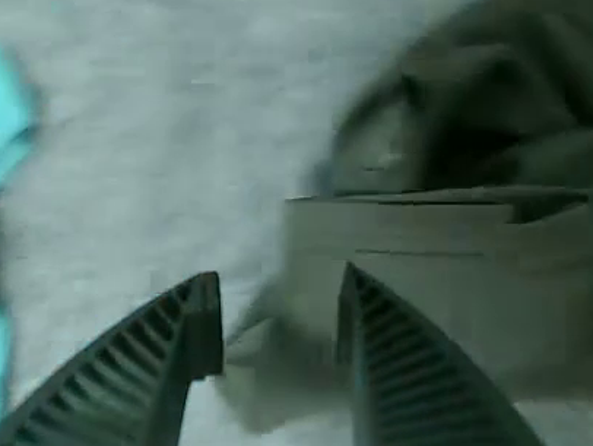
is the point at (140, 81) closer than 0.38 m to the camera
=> Yes
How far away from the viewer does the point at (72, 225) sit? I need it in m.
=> Approx. 0.283 m
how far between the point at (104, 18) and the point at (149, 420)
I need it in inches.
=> Approx. 9.0 in
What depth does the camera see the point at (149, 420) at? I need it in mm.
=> Approx. 92 mm
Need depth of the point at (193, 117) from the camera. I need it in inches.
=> Approx. 10.8 in
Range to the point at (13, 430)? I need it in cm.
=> Approx. 8.8 cm
